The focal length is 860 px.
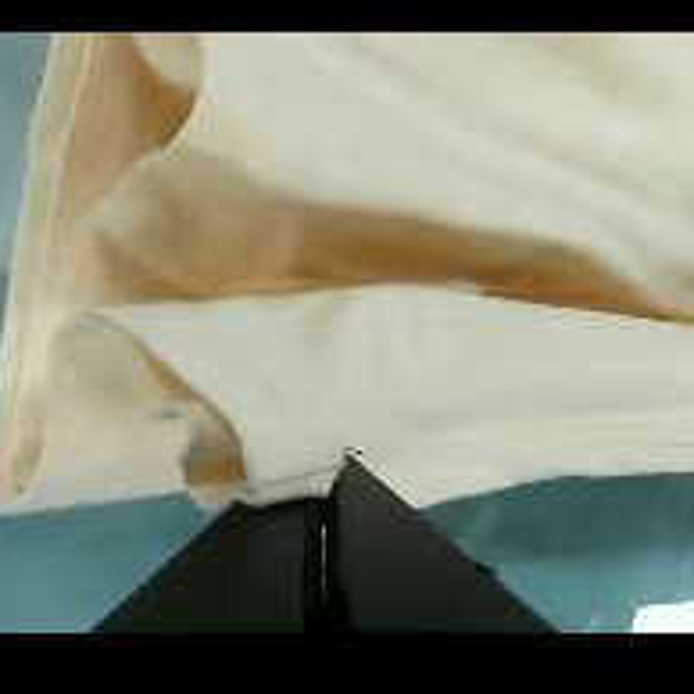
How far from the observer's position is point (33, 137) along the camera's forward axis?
0.690 feet

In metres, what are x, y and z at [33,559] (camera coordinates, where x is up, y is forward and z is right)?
(-0.060, 0.239, -0.087)

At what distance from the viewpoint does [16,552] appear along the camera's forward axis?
0.773 ft

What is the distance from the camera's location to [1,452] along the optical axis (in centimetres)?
22.3

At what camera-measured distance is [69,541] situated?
0.799 ft

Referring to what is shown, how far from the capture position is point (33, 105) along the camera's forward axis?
21.1 cm

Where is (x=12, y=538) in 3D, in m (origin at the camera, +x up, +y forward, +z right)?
(-0.052, 0.234, -0.092)

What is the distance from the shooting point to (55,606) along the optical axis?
0.807ft

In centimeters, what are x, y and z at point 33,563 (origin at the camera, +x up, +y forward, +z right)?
(-6.1, 23.9, -8.8)

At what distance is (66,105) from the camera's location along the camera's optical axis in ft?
0.693

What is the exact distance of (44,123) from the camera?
21.1cm

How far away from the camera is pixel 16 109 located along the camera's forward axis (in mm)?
208
